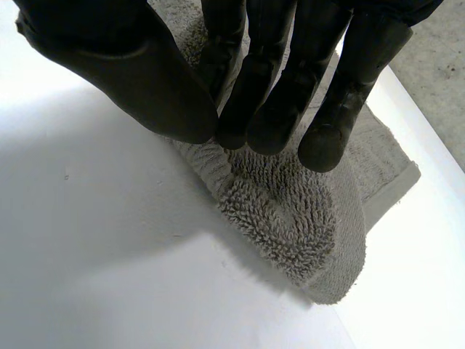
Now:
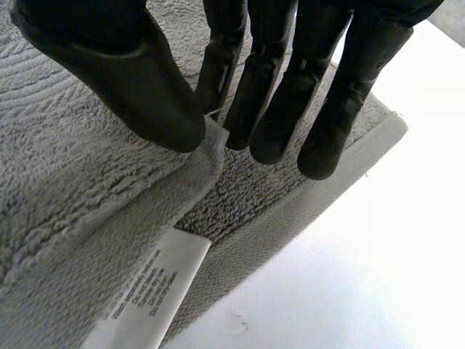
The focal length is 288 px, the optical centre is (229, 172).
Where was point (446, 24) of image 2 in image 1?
[461, 157]
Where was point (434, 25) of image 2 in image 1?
[451, 154]
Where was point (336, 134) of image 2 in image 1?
on the gripper
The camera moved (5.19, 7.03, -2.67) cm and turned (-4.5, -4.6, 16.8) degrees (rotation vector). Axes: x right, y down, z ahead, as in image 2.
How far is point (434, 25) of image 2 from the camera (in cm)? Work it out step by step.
Same point in image 1: (451, 154)
Lens distortion: small
Corrected for the turn = (451, 154) rotated by (4.5, 4.6, -16.8) degrees = (475, 57)
Shift in x = 475 − 434 = 41 px
Pixels from centre = 475 − 229 = 246 px
Depth = (focal length × move right − pixels from centre × move ahead) / shift = (288 × 5.19 − 246 × (-2.67)) / 41 = (1494.72 − (-656.82)) / 41 = 2151.54 / 41 = 52.5 cm
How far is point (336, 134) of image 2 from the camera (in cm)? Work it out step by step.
Same point in image 1: it moves with the camera, so can't triangulate
Depth by eye ≈ 10.7 cm
